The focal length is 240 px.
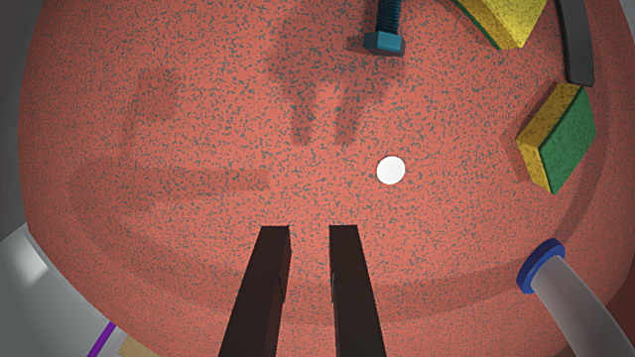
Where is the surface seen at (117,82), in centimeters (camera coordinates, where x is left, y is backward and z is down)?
(18.9, -15.5, -9.0)

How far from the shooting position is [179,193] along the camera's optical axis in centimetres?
19.4

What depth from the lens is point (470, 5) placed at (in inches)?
4.45

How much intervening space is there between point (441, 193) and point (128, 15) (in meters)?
0.328

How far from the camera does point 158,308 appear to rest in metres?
0.274

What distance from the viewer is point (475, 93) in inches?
5.99

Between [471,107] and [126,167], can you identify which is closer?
[471,107]

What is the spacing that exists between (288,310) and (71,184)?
0.339 m

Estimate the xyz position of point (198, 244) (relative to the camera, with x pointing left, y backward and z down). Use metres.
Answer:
(0.121, -0.215, 0.067)

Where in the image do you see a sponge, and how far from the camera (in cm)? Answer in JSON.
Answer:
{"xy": [558, 137], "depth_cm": 12.3}

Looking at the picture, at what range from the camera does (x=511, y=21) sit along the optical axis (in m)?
0.100

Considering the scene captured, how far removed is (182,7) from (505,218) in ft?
1.184

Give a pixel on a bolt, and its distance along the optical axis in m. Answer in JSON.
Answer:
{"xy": [389, 26], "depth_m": 0.124}

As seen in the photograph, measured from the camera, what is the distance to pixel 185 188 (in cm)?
19.2

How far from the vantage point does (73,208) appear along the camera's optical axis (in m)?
0.214

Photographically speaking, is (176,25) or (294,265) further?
(294,265)

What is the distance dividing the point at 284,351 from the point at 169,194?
0.278 metres

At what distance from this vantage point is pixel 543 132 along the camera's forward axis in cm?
13.4

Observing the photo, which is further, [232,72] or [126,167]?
[126,167]

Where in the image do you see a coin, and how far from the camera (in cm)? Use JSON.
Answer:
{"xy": [390, 170], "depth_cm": 17.7}
